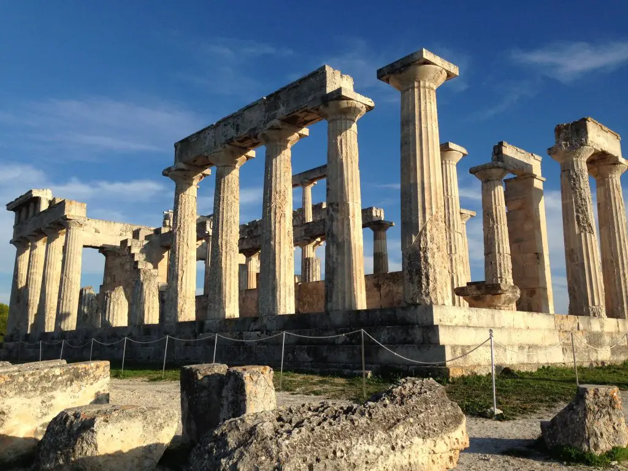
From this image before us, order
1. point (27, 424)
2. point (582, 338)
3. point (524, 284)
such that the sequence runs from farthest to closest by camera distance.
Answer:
point (524, 284) > point (582, 338) > point (27, 424)

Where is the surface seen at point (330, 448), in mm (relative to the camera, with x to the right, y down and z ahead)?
(123, 1548, 4191)

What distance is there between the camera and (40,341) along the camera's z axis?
25875 millimetres

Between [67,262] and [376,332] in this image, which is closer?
[376,332]

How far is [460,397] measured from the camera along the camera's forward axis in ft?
29.8

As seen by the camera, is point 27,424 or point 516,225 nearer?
point 27,424

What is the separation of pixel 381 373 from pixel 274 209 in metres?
6.52

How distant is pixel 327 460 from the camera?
4086mm

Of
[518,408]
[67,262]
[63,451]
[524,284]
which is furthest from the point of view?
[67,262]

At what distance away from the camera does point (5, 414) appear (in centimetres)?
607

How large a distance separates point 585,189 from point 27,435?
18.3m

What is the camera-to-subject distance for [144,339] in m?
20.6

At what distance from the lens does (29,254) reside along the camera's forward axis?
31.2 m

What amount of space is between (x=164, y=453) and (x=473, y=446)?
3.21 metres

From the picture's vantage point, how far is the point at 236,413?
5.85m

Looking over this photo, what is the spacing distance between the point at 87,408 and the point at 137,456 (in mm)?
701

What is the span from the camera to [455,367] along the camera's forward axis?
1104cm

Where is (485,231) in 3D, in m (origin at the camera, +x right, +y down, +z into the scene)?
(6.14, -0.14, 20.67)

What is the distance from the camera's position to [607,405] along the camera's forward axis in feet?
19.2

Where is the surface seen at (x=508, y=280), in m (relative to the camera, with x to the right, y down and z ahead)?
(6.70, 1.56, 19.92)

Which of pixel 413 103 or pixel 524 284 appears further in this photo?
pixel 524 284

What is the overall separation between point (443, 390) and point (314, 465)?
2296mm

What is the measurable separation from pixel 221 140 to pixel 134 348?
27.2 feet
